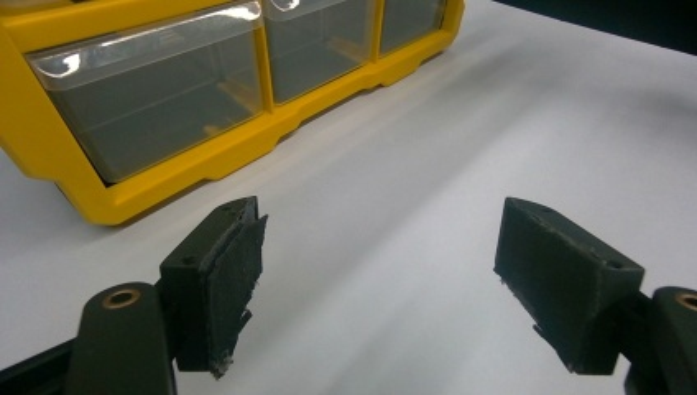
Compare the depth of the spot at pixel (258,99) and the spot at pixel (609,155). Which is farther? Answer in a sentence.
The spot at pixel (609,155) sits farther back.

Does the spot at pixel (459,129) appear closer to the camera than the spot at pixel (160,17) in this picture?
no

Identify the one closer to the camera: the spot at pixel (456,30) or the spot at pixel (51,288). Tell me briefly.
Closer: the spot at pixel (51,288)

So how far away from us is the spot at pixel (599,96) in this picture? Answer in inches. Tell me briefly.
Roughly 14.3 inches from the viewpoint.

